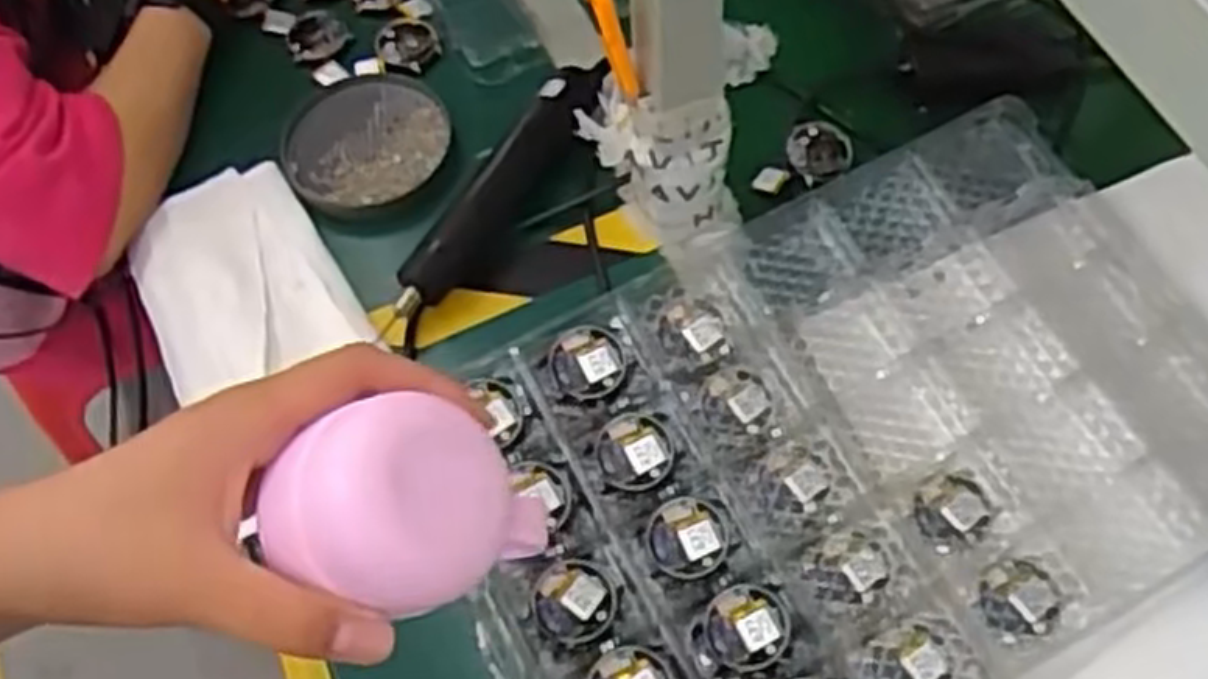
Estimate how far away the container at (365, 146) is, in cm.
81.9
